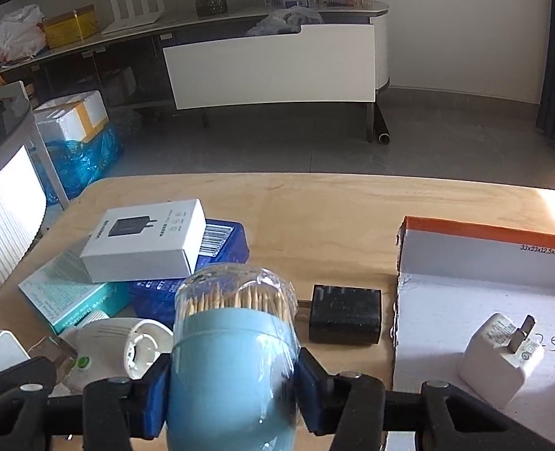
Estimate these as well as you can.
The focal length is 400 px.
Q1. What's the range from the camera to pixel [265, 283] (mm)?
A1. ~125 millimetres

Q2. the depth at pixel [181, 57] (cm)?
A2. ~103 centimetres

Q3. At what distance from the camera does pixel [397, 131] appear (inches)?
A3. ~51 inches

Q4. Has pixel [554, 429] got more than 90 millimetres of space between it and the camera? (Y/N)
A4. Y

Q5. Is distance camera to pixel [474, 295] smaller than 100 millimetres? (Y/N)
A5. N

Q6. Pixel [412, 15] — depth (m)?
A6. ~1.25 metres

